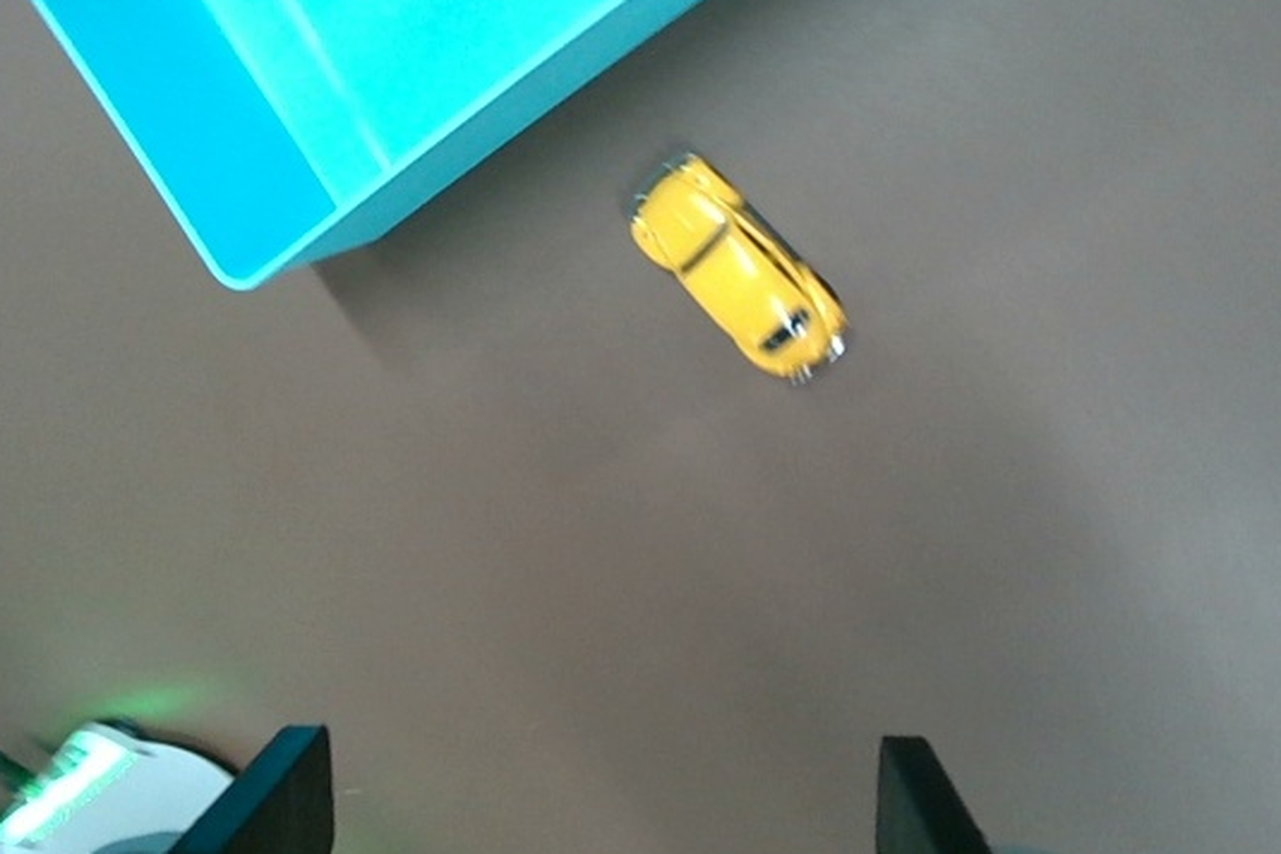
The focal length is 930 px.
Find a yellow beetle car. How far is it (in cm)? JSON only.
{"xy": [696, 226], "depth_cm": 40.8}
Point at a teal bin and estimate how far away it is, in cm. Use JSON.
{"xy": [308, 29], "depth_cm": 44.4}
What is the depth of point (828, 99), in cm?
40.4
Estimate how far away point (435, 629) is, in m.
0.522
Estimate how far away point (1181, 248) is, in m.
0.388
